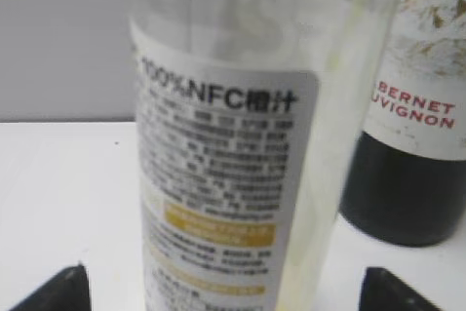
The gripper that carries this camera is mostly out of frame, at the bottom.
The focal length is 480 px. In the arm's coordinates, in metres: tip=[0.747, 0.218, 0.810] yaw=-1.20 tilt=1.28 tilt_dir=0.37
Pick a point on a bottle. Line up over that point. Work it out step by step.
Bottle: pixel (452, 70)
Spot straight below the gripper: (225, 304)
Error right in the image ≈ 0.076 m
Error up in the image ≈ 0.074 m
Image right, in the arm's axes = (cos(yaw), sin(yaw)) = (cos(-1.20), sin(-1.20)) = (0.362, -0.932)
Image up, in the arm's axes = (-sin(yaw), cos(yaw)) = (0.932, 0.362)
Move = error right * image right + error up * image up = 0.076 * (0.362, -0.932) + 0.074 * (0.932, 0.362) = (0.096, -0.044) m
Target = tip + move = (0.747, 0.218) + (0.096, -0.044) = (0.843, 0.174) m
Distance to move = sqrt(0.096^2 + (-0.044)^2) = 0.106 m
Lined up before the move (within 0.02 m)? 0.106 >= 0.02, so no
